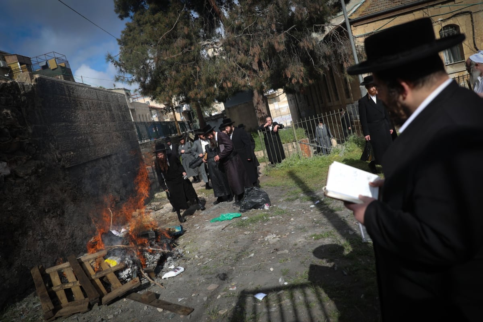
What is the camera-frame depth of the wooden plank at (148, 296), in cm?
403.9
